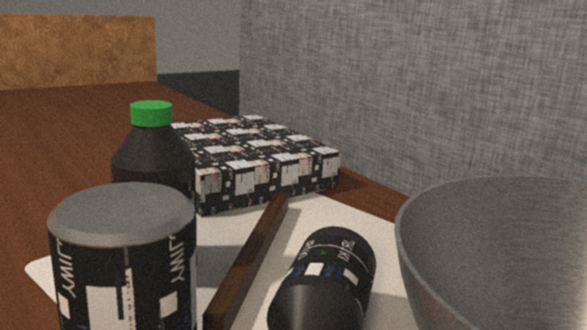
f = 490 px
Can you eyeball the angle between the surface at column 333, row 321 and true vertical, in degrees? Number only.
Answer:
38
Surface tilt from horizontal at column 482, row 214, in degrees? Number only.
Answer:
70
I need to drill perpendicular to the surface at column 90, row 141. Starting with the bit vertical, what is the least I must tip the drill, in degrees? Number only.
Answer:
0
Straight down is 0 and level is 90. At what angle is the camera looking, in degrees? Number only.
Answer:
71
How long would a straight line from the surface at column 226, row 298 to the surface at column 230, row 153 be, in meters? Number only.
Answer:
0.238
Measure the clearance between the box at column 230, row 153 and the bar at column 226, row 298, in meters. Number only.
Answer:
0.015
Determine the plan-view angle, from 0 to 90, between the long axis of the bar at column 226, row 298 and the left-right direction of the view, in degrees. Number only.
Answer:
79
